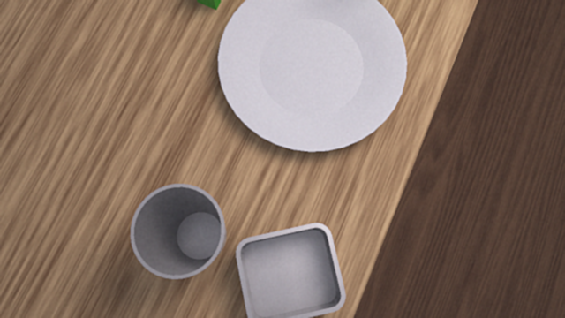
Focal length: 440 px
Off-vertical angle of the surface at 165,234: 6 deg
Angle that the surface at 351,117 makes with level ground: 23 deg
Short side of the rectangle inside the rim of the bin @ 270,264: 7.8 centimeters
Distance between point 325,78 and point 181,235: 24.3 centimeters
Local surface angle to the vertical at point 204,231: 90 deg
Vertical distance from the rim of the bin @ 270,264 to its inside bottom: 4.0 centimeters
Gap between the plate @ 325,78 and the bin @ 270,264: 7.9 centimeters
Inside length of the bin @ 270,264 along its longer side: 8.9 centimeters
